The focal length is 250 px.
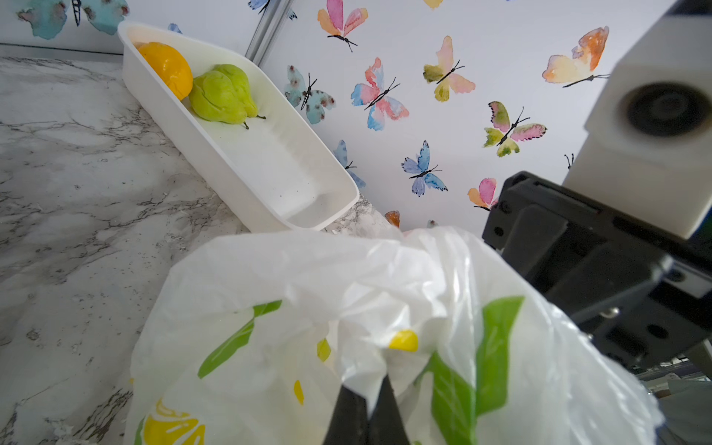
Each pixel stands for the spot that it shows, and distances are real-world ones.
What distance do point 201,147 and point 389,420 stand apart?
351 mm

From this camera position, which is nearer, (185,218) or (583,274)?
(583,274)

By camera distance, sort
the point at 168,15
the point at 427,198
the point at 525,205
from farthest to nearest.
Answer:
1. the point at 427,198
2. the point at 168,15
3. the point at 525,205

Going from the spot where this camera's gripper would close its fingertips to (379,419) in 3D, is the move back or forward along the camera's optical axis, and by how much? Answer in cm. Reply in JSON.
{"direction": "back", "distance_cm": 3.0}

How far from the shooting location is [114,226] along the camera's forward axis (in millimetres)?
246

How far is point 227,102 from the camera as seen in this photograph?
40.0 centimetres

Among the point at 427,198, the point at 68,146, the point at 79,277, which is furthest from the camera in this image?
the point at 427,198

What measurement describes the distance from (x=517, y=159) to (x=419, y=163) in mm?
237

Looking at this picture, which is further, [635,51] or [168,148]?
[168,148]

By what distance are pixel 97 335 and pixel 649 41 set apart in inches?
13.48

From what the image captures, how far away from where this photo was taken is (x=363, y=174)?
2.410 feet

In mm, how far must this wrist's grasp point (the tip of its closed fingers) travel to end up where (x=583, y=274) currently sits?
97

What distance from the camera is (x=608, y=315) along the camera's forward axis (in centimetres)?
10.5

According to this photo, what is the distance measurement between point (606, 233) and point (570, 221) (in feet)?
0.039

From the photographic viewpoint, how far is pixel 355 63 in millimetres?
620

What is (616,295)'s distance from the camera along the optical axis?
0.094m

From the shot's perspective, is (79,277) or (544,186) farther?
(79,277)

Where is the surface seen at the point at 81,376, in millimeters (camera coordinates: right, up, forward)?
(-202, -101, 181)

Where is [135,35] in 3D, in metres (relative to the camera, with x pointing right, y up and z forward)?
(-0.285, 0.228, 0.318)

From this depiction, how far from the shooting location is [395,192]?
734mm

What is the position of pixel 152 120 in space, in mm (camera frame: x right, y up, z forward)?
(-287, 138, 346)

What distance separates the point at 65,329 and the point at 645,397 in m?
0.329

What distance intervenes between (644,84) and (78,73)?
509 millimetres

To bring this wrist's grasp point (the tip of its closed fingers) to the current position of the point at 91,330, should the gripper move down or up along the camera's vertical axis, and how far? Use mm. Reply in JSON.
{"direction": "down", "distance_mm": 26}

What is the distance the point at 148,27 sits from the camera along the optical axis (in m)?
0.331

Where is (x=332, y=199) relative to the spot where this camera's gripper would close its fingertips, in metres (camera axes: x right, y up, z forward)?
(-0.055, 0.103, 0.421)

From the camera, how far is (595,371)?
0.075 m
